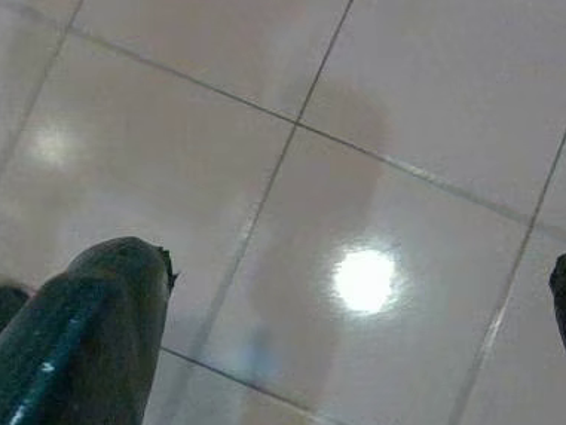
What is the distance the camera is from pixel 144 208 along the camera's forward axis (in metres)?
0.674

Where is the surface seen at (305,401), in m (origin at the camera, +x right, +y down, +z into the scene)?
(0.025, 0.203, 0.639)

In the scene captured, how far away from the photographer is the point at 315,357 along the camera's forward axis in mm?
648

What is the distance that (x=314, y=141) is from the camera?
2.258 feet

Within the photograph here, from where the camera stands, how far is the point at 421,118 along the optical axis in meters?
0.695

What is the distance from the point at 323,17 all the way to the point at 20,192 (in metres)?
0.395

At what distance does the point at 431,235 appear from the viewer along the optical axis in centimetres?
67.3

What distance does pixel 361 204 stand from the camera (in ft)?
2.224

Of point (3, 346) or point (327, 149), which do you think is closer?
point (3, 346)

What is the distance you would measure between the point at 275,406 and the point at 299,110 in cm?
32.9

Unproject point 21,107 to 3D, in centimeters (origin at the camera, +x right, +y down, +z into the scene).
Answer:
(-29.1, -11.6, 69.2)

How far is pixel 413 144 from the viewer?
690 mm

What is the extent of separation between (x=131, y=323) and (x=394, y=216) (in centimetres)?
61.3

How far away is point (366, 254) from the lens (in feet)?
2.191

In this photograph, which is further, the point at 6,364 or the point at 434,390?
the point at 434,390

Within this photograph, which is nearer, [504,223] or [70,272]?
[70,272]

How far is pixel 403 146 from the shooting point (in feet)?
2.262

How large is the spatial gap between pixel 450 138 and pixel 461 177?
4.6 centimetres

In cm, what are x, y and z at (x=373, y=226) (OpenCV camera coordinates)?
(10.2, 1.6, 67.4)

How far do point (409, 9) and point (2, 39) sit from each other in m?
0.467

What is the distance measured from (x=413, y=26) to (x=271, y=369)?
42.7 centimetres
